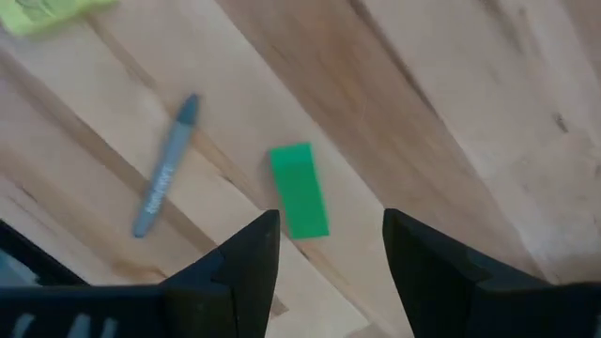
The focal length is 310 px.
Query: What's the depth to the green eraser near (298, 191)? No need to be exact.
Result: 149 mm.
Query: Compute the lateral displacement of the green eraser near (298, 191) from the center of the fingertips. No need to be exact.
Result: Left 15 mm.
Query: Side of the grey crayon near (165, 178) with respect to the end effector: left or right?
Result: Left.
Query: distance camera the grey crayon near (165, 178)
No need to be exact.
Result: 153 mm.
